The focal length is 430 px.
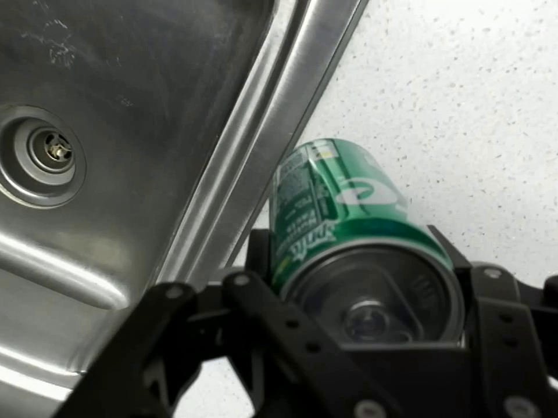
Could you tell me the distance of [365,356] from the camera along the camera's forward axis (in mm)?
96

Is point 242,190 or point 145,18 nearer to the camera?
point 242,190

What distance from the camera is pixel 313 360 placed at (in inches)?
3.34

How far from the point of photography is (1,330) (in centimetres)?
42.0

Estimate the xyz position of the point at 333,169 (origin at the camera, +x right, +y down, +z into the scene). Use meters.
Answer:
(0.021, -0.015, 0.166)

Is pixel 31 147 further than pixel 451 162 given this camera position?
Yes

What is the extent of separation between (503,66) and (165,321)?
29.3 centimetres

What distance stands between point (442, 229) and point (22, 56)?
0.415m

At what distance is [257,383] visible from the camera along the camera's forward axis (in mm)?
107

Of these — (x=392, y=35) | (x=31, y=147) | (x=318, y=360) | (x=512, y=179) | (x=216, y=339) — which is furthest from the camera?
(x=31, y=147)

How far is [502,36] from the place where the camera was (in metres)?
0.291

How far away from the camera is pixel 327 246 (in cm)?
12.7

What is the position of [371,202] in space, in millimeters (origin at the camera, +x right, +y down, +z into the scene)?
(30, -2, 141)

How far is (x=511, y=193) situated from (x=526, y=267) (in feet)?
0.223

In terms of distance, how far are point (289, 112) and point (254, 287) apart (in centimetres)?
18.8

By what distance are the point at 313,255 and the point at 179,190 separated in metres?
0.339

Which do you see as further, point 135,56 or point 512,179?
point 135,56

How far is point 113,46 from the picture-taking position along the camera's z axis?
39.6 centimetres

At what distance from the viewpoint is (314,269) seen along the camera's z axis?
0.128 metres

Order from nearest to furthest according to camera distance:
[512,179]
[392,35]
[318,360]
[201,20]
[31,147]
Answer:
1. [318,360]
2. [392,35]
3. [512,179]
4. [201,20]
5. [31,147]

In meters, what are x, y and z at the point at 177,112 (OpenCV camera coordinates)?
(-0.101, -0.096, 0.418)

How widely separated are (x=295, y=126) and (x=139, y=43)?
0.663 ft

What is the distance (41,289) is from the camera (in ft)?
1.555
